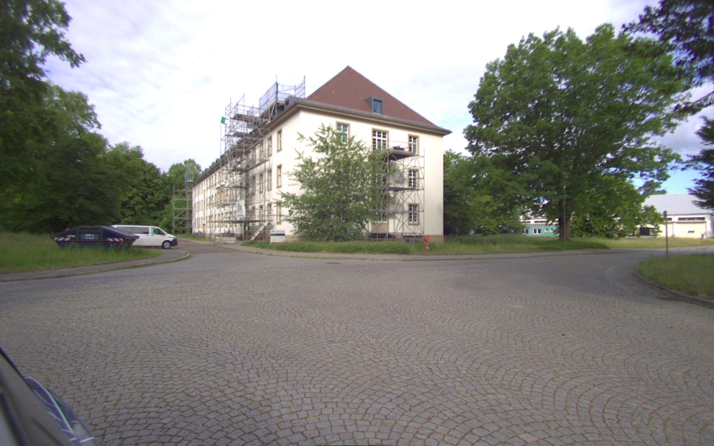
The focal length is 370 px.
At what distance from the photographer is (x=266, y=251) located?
26573mm

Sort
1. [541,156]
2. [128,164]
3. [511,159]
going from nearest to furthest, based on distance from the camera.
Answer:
[541,156], [511,159], [128,164]

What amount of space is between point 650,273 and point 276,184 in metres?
30.5

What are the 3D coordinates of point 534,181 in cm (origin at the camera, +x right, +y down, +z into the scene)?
(1555, -333, 3158)

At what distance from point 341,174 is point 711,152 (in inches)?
836

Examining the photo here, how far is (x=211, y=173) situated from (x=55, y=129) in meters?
37.3

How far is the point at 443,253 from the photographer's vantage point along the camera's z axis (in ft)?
75.5

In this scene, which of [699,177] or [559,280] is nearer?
[559,280]

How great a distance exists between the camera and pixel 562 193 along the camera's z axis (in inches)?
1177

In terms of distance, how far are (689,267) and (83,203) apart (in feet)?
163

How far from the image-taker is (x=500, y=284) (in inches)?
399

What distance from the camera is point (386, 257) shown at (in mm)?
21148

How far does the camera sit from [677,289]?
9.49 m

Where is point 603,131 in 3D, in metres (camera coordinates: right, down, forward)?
(19.36, -6.75, 28.46)

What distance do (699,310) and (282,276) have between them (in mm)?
9953

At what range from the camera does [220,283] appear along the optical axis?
1005 cm

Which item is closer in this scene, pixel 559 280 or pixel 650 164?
pixel 559 280

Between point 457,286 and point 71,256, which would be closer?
point 457,286

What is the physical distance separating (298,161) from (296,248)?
957cm

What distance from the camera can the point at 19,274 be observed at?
13010mm

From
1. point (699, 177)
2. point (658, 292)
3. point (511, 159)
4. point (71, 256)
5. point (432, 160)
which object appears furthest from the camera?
point (432, 160)

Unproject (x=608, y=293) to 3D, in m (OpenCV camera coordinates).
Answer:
(6.34, 1.72, 9.15)

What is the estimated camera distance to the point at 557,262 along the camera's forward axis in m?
17.6
